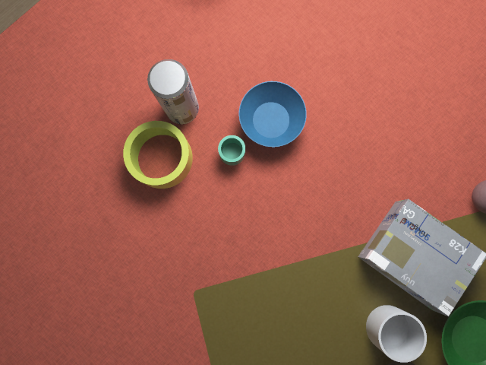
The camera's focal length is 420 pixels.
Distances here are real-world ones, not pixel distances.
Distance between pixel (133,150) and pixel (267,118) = 8.3 inches
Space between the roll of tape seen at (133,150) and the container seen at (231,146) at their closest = 1.7 inches
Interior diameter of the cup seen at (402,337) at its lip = 2.3 inches
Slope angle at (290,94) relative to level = 61°
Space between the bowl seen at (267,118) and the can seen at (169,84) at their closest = 2.6 inches
